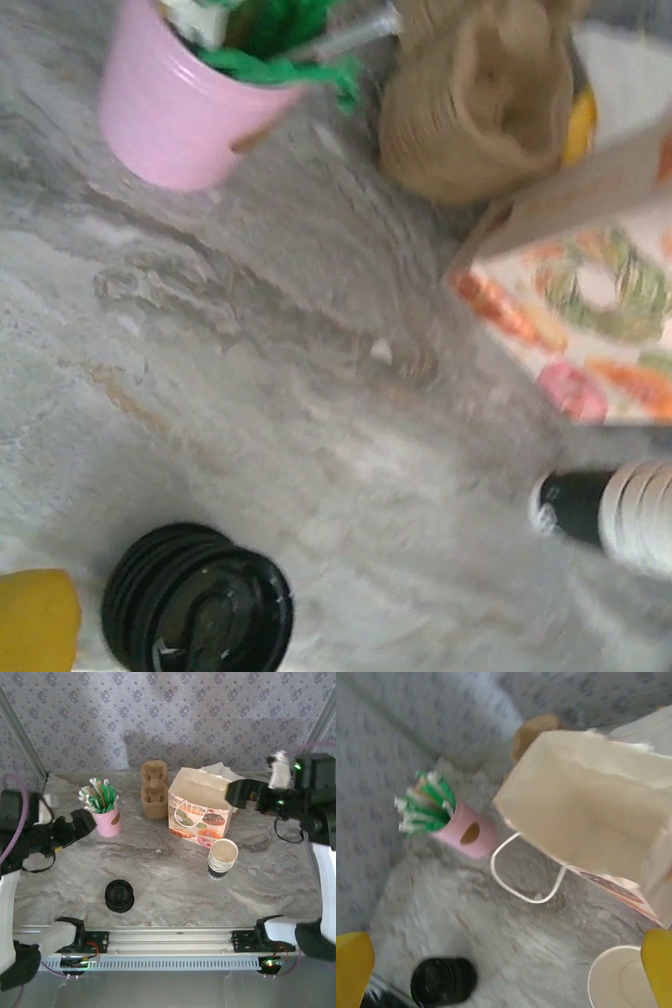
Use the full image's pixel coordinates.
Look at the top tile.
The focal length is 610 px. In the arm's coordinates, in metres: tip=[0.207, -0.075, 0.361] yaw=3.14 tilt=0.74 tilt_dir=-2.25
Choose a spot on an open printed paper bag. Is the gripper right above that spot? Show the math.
Open printed paper bag: pixel (671, 293)
Spot straight below the gripper: (115, 476)
Gap right in the image ~ 0.303 m
Gap up in the image ~ 0.115 m
Image right, in the arm's axes = (cos(yaw), sin(yaw)) = (cos(3.14), sin(3.14)) = (-1.000, 0.002)
Image up, in the arm's axes = (-sin(yaw), cos(yaw)) = (-0.002, -1.000)
Move = gap right * image right + gap up * image up = 0.303 * (-1.000, 0.002) + 0.115 * (-0.002, -1.000) = (-0.303, -0.114) m
Target = tip + move = (0.207, -0.075) + (-0.303, -0.114) = (-0.096, -0.189) m
Distance to move = sqrt((-0.303)**2 + (-0.114)**2) = 0.324 m
Lined up (within 0.02 m)? 0.324 >= 0.02, so no
